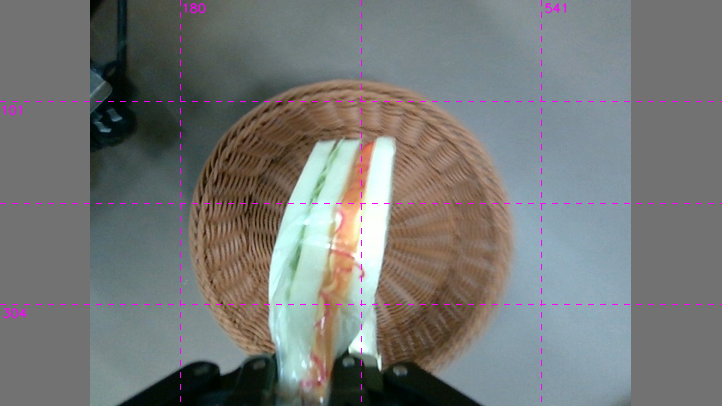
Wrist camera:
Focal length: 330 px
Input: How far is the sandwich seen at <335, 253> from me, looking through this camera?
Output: 127 mm
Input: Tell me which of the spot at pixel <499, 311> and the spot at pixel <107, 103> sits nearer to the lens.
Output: the spot at pixel <107, 103>
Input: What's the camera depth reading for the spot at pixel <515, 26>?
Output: 305 mm
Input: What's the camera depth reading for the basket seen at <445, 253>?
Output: 332 mm
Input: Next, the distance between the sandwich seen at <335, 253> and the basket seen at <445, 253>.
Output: 227 mm
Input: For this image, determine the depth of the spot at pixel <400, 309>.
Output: 347 mm
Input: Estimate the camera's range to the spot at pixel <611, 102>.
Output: 313 mm
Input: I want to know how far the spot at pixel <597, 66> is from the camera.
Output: 308 mm
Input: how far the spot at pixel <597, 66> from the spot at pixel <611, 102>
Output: 37 mm
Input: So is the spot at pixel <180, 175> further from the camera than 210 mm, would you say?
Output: yes
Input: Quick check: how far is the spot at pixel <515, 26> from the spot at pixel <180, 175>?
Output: 365 mm
